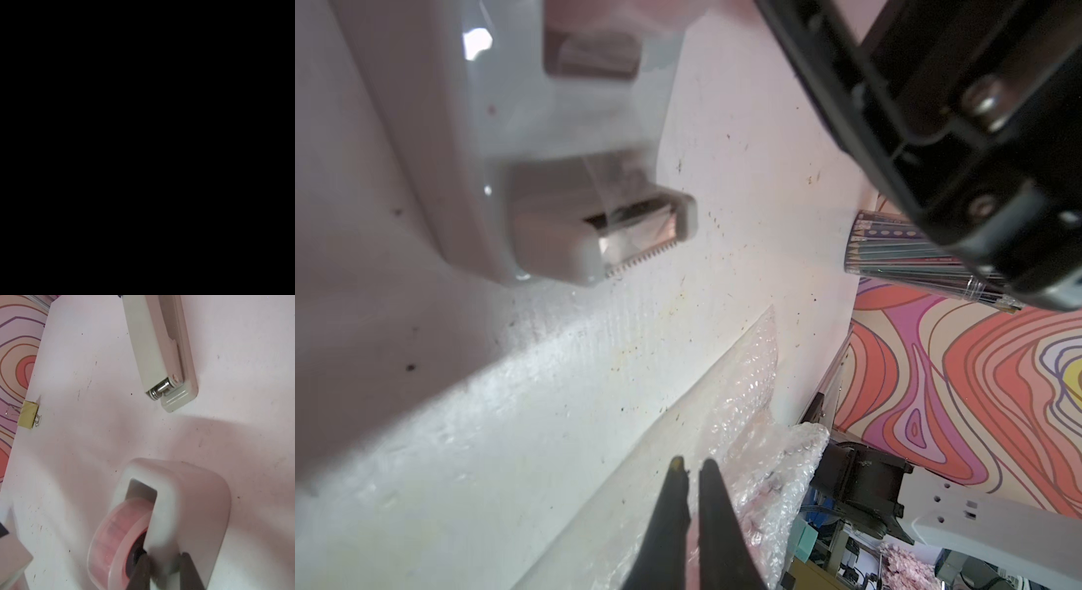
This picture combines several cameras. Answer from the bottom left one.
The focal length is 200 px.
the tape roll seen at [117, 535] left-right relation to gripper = left
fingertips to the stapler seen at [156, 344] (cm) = 13
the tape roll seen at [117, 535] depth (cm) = 11
